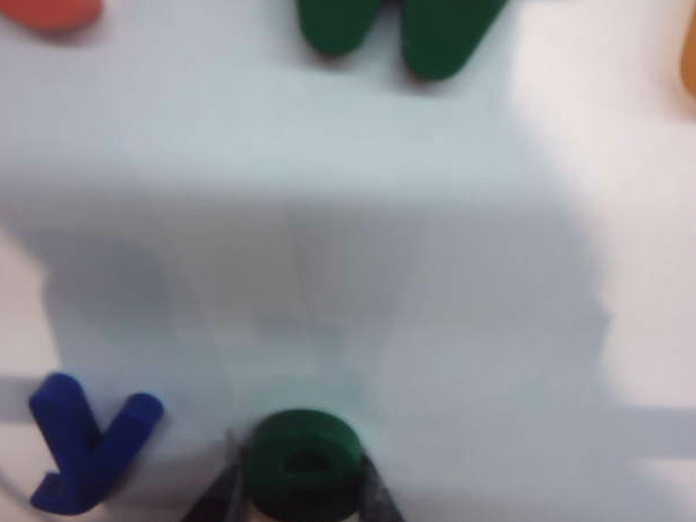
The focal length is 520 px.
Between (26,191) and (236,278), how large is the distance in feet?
0.112

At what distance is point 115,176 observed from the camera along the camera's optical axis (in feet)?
0.258

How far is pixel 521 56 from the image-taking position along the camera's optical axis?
6.8 centimetres

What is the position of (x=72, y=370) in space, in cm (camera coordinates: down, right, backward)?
(2.0, -5.0, -9.6)

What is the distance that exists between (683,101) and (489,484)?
7.5 cm

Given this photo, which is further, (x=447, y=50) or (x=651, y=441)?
(x=651, y=441)

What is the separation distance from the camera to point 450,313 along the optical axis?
8.6cm

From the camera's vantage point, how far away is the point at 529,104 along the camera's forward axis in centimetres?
7.1

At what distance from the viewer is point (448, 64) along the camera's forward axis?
0.216ft

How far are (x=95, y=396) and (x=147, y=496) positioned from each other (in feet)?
0.088

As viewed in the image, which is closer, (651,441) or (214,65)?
(214,65)

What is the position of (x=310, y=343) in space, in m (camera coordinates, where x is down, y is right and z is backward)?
(0.014, -0.006, -0.090)

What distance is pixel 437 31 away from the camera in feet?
0.210

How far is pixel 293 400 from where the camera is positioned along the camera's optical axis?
9.6 cm

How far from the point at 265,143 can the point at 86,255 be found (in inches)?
1.41

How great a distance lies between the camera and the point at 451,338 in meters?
0.088

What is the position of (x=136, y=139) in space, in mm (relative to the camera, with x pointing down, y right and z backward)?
(-18, -31, -76)

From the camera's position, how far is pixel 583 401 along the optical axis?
0.302 ft

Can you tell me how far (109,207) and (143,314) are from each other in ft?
0.063

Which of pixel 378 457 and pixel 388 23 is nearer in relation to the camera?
pixel 388 23
